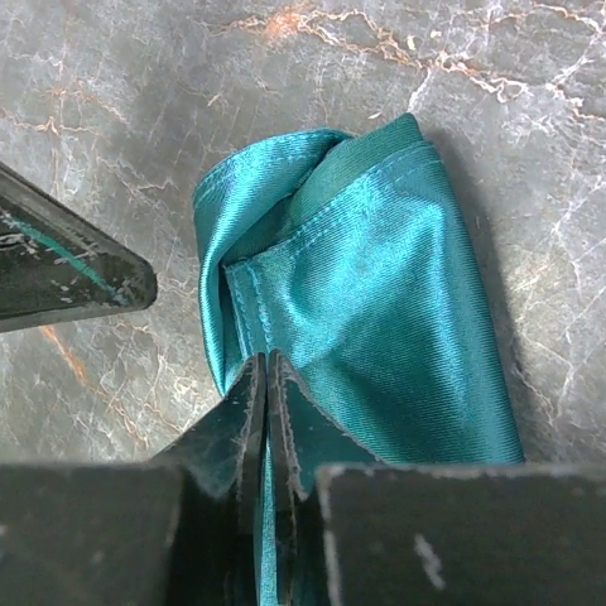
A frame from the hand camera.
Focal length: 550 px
Q1. So how far away from us is the cloth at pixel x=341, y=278 in this picture?
A1. 143 millimeters.

Q2. Am I to the right of the cloth, meaning I should slide left? Reply YES or NO.
A2. NO.

